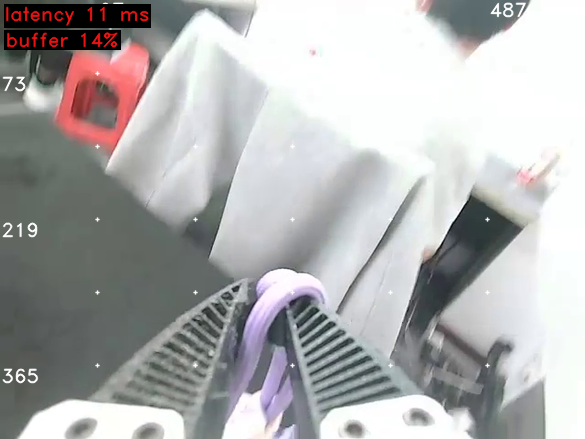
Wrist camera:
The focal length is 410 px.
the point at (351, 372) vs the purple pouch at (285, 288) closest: point at (351, 372)
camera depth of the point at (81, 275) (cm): 50.0
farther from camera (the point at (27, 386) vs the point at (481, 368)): point at (481, 368)
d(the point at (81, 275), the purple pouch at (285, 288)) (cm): 45.0
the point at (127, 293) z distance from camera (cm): 50.4
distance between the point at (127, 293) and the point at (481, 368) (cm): 154.9
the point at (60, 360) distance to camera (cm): 41.4
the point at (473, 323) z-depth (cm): 176.5
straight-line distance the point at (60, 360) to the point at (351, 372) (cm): 41.3
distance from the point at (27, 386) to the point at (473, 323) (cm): 175.5
